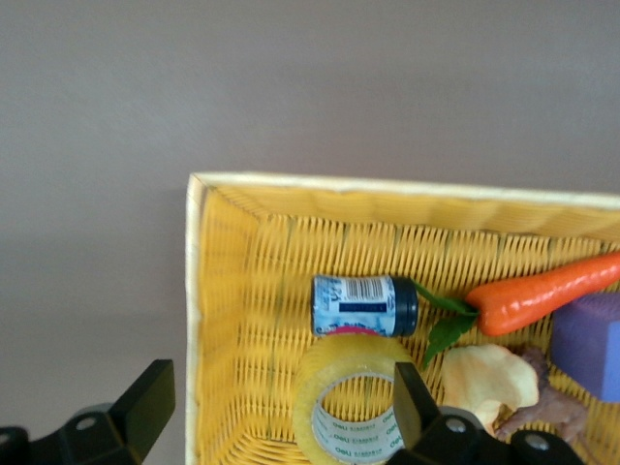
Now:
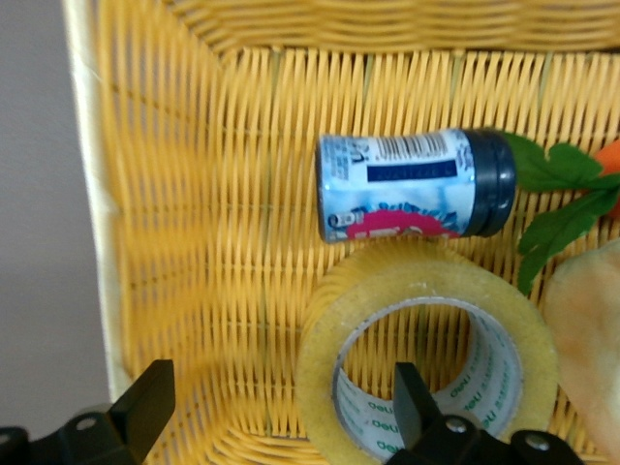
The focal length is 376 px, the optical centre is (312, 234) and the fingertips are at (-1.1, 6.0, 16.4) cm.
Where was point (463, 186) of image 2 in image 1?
[389, 317]
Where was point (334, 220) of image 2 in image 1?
[319, 329]
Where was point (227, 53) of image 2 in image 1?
[262, 216]
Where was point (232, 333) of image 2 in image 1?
[251, 375]
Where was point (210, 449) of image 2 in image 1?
[232, 446]
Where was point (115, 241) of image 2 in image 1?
[199, 334]
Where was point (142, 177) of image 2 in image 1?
[213, 295]
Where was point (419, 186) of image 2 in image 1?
[366, 315]
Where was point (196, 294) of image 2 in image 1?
[232, 352]
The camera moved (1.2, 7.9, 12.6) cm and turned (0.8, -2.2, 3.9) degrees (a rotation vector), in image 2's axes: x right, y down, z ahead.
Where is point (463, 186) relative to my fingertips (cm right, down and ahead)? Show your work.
Same point in image 1: (389, 317)
Lens distortion: small
With the camera's turn undone = (389, 317) rotated by (-0.8, 2.2, -3.9) degrees = (410, 317)
Disparity in y = 317 − 186 = 131 px
Pixels from centre = 317 − 234 = 83 px
Depth = (focal length × move down − pixels from centre × move ahead) / disparity = (376 × 7.9 − 83 × 12.6) / 131 = (2970.4 − 1045.8) / 131 = 1924.6 / 131 = 14.7 cm
Right of the camera = (x − centre x) × depth / focal length = (463 − 312) × 14.7 / 376 = 5.9 cm
Down from the camera = (y − centre y) × depth / focal length = (186 − 234) × 14.7 / 376 = -1.9 cm
Offset = (right, down, depth) − fingertips = (5.9, -1.9, 14.7) − (-1.1, 6.0, 16.4) = (7.0, -7.9, -1.7) cm
Between the fingers? no
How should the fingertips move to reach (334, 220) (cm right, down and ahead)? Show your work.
Same point in image 1: (319, 329)
Lens distortion: small
With the camera's turn undone = (319, 329) rotated by (-0.8, 2.2, -3.9) degrees = (340, 334)
Disparity in y = 334 − 220 = 114 px
Pixels from centre = 334 − 234 = 100 px
Depth = (focal length × move down − pixels from centre × move ahead) / disparity = (376 × 7.9 − 100 × 12.6) / 114 = (2970.4 − 1260) / 114 = 1710.4 / 114 = 15.0 cm
Right of the camera = (x − centre x) × depth / focal length = (334 − 312) × 15.0 / 376 = 0.9 cm
Down from the camera = (y − centre y) × depth / focal length = (220 − 234) × 15.0 / 376 = -0.6 cm
Offset = (right, down, depth) − fingertips = (0.9, -0.6, 15.0) − (-1.1, 6.0, 16.4) = (2.0, -6.6, -1.4) cm
Between the fingers? no
